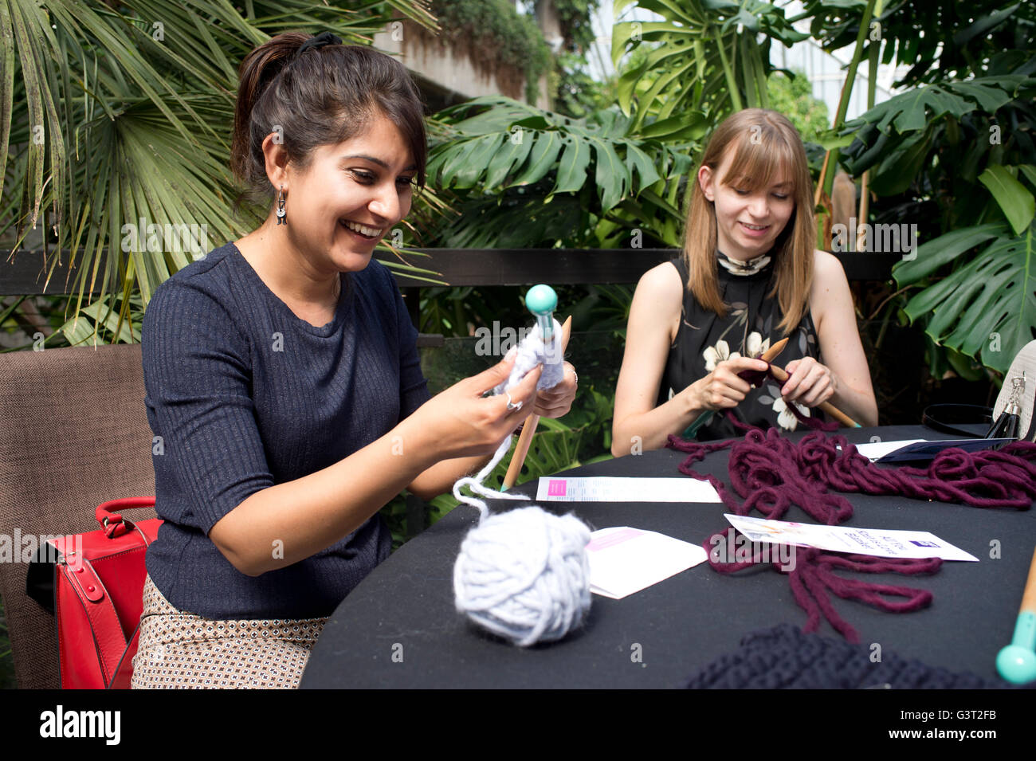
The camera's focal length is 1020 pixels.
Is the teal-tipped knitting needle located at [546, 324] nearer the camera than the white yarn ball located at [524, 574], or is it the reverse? The white yarn ball.
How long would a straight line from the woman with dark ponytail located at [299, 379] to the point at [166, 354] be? ~16 centimeters.
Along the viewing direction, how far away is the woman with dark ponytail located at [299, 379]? ~115 centimeters.
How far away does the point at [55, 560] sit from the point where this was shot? ~119 centimeters.
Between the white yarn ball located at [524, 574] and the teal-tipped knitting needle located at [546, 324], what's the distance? ~27 centimeters.
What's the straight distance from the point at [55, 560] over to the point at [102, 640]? ~11 centimeters.
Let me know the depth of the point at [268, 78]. ~120 centimeters.
